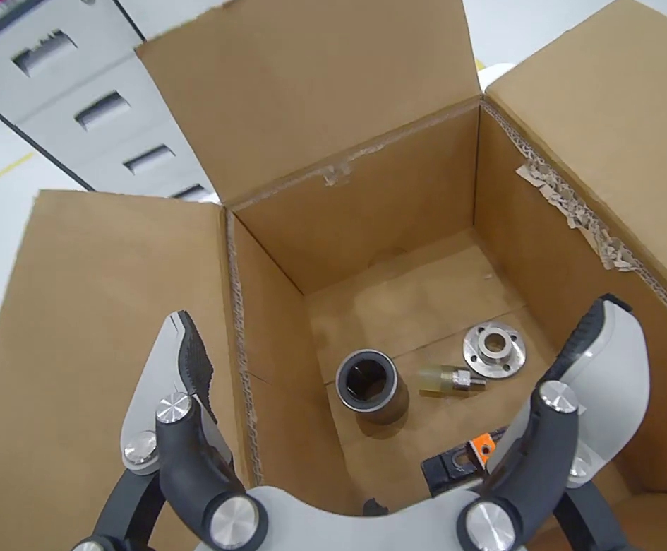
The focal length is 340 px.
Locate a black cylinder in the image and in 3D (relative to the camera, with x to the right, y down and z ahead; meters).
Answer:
(370,384), at (0.032, 0.107, 0.314)

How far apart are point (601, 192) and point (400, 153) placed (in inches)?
6.22

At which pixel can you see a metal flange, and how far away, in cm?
(493, 347), 31.9 cm

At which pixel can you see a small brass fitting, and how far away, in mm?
(445, 380), 304 mm

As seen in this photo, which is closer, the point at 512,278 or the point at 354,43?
the point at 354,43

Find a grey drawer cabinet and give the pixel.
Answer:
(98,104)

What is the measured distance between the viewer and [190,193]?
908mm

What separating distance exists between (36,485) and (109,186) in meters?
0.836

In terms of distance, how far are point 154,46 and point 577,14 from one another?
6.919 feet

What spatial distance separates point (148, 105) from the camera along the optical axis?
28.17 inches

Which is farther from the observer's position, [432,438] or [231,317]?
[432,438]

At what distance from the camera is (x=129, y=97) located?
2.280 feet

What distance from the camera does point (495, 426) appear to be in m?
0.286

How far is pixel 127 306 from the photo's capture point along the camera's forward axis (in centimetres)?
21.8

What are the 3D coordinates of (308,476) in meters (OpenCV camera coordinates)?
(-0.019, 0.139, 0.233)

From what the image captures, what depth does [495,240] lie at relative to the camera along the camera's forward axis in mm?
340

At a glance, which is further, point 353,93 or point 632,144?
point 353,93

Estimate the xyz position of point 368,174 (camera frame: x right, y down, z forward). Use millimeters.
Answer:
(28, -84, 307)

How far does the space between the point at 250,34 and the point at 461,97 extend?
0.547 feet

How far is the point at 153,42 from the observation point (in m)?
0.240

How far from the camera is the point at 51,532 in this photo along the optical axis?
0.487ft
